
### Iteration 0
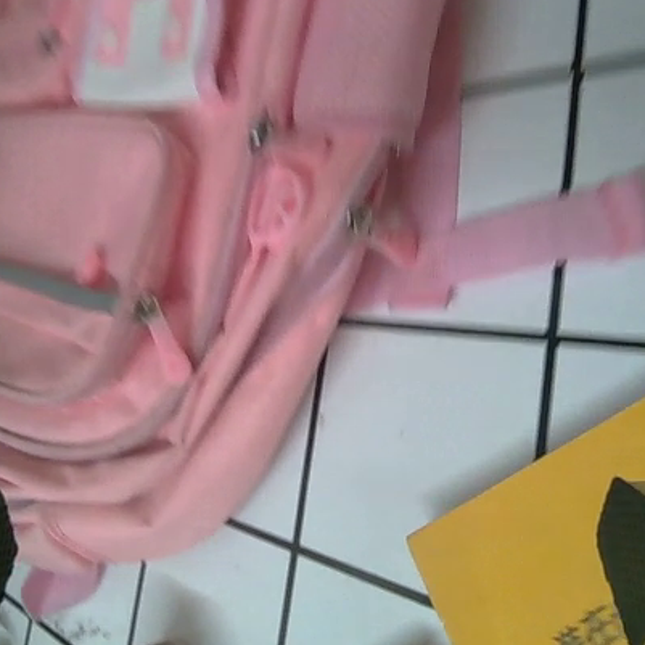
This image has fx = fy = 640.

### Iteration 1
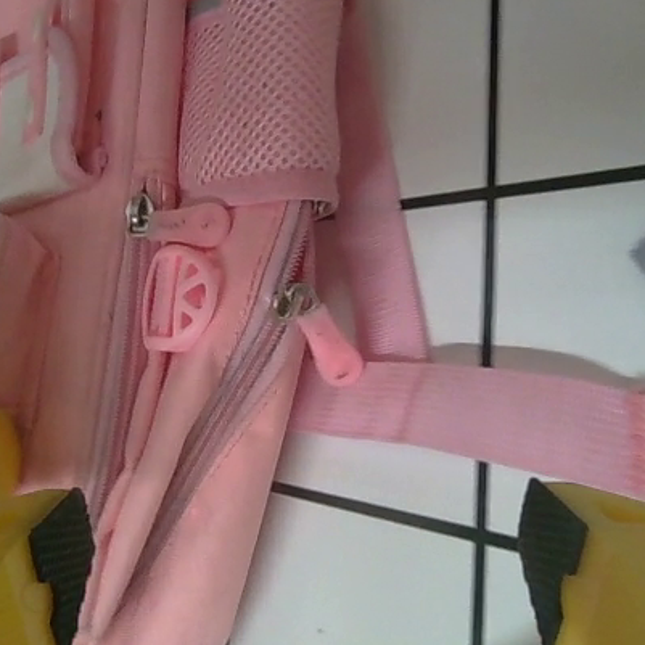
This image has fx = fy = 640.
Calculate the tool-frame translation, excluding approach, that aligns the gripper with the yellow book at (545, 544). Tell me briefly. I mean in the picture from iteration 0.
Approximately 7.7 cm right and 8.7 cm down.
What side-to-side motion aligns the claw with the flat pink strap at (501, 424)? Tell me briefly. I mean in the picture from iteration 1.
Something like 5.7 cm right.
